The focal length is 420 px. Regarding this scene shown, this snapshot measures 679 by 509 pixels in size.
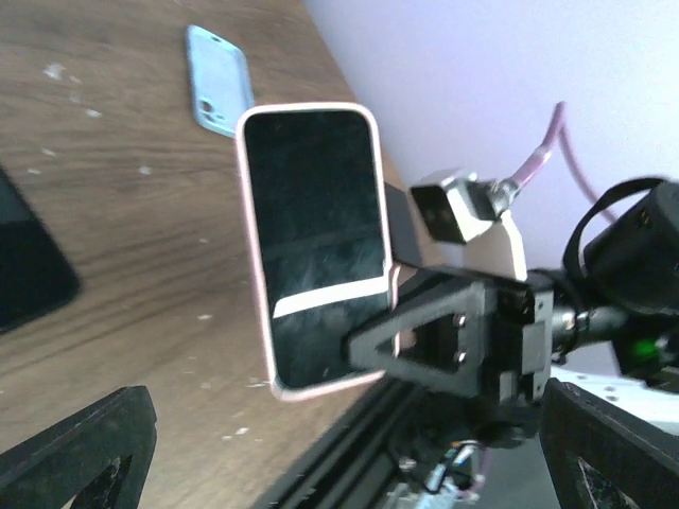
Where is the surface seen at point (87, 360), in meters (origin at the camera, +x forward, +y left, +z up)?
(0.298, 0.186, -0.074)

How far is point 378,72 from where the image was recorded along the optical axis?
778 millimetres

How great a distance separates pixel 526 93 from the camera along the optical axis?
65.2 cm

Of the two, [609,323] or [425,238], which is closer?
[609,323]

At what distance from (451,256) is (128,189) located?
0.56m

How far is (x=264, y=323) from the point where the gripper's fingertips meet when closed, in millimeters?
121

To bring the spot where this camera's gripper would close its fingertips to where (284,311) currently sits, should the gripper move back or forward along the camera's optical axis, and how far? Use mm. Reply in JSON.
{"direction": "forward", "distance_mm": 117}

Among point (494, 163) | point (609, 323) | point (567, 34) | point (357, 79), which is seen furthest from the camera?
point (357, 79)

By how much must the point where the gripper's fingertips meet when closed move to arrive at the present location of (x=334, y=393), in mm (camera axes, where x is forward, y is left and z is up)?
(352, 10, -111)

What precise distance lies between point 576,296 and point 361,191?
153mm

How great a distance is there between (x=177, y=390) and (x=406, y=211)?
1.560 feet

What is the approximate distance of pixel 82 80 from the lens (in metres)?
0.39

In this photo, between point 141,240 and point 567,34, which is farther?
point 567,34

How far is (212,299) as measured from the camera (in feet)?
1.28

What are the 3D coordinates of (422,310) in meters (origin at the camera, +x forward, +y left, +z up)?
(0.226, -0.043, -0.028)

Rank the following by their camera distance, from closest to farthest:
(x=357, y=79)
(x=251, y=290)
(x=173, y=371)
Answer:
1. (x=173, y=371)
2. (x=251, y=290)
3. (x=357, y=79)

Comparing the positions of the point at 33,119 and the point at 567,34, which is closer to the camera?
the point at 33,119

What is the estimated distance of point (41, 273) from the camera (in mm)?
289

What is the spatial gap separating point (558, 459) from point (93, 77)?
18.57 inches

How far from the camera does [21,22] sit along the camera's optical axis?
0.37 metres

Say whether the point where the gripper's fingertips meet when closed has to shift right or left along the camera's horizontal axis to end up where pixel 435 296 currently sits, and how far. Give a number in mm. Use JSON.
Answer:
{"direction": "right", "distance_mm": 51}

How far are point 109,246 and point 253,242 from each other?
203 millimetres

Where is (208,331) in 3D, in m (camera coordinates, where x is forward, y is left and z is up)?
(0.373, 0.122, -0.066)

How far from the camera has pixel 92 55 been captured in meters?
0.40

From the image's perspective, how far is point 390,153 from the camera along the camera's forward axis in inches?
31.72

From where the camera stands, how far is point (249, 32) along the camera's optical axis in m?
0.61

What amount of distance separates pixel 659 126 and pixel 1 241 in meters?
0.75
